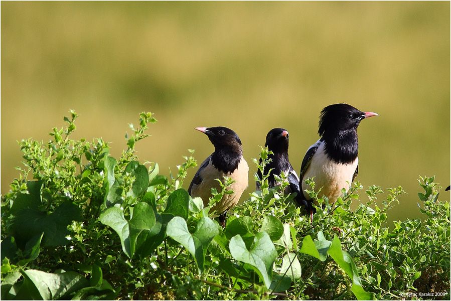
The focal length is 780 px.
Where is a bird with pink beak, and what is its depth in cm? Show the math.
Pixel: (333, 153)
Edge pixels: (311, 220), (348, 105)
Size in the image = √((348 - 311)² + (220 - 105)²) = 121 px
Actual size ≈ 11.7 cm
Distance from the camera = focal length · actual size / size in the image = 780 · 11.7 / 121 = 75.4 cm
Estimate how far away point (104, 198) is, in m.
0.43
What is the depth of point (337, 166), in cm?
75.2
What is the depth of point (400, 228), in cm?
50.4
